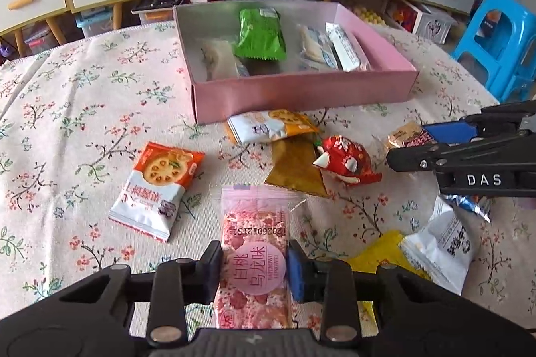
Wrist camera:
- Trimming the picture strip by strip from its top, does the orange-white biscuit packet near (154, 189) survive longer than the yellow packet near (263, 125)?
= yes
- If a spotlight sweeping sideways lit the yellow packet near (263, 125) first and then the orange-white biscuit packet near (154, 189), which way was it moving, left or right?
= left
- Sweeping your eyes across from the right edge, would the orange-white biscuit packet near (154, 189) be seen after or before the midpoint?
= after
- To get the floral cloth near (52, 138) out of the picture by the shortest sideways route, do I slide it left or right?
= left
